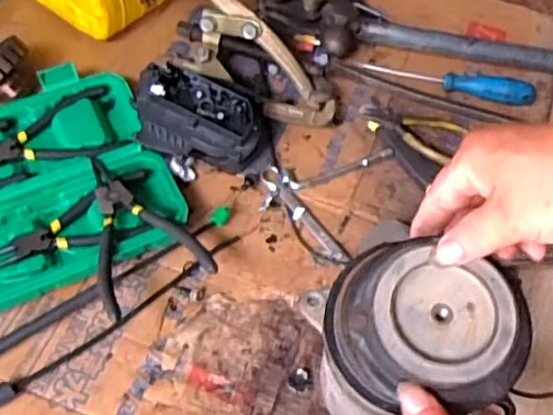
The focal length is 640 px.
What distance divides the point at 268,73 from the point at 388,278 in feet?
1.325

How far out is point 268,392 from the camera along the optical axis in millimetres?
549

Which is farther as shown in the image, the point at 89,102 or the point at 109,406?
the point at 89,102

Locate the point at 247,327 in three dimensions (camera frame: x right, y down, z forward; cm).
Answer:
(-2.5, 10.6, 57.5)

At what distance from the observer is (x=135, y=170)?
63.2cm

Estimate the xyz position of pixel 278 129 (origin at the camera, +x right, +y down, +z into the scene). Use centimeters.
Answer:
(0.2, -8.4, 68.8)

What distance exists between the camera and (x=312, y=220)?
620mm

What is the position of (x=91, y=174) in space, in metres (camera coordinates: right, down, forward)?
(-0.177, -0.032, 0.624)

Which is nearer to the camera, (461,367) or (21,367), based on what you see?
(461,367)

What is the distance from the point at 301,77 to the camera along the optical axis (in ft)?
2.190

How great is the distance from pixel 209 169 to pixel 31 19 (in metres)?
0.298

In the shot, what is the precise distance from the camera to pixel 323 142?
678 millimetres

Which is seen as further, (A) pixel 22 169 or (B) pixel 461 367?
(A) pixel 22 169

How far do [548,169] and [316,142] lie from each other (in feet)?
1.254

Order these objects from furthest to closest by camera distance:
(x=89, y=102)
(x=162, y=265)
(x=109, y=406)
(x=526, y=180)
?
(x=89, y=102)
(x=162, y=265)
(x=109, y=406)
(x=526, y=180)

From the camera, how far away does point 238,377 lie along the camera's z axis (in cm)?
55.4

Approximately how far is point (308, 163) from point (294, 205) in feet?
0.190

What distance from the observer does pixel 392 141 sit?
655mm

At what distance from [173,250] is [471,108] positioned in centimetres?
35.6

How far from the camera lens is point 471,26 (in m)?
0.772

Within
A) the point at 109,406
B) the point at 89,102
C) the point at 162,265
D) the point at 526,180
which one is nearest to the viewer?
the point at 526,180

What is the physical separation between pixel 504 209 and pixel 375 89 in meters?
0.401

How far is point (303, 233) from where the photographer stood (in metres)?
0.622
